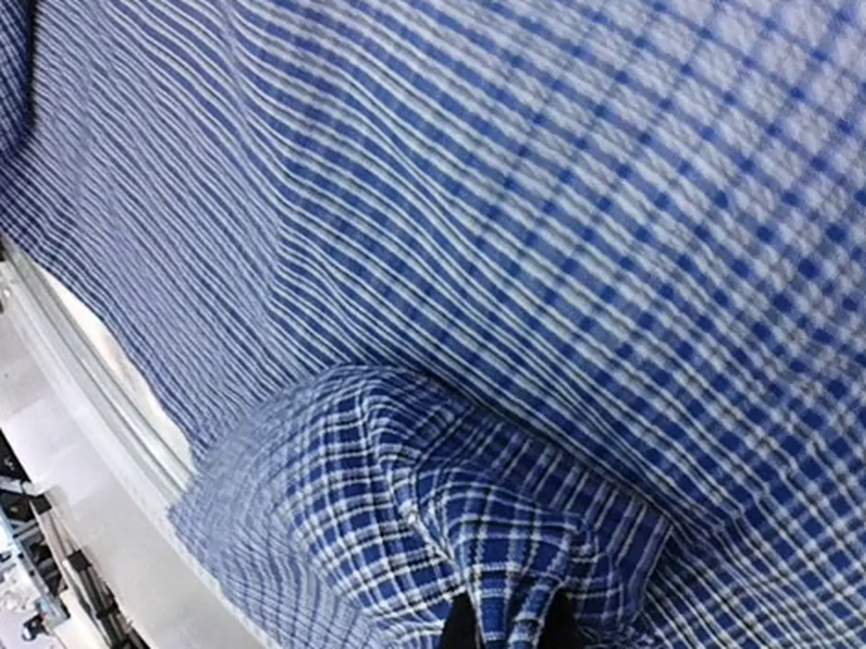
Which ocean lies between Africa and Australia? The Indian Ocean
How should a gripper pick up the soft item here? Pinch a fold and lift gently.
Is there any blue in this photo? Yes, there is.
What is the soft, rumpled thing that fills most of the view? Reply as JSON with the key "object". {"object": "cloth"}
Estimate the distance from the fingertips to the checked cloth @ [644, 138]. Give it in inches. 3.4
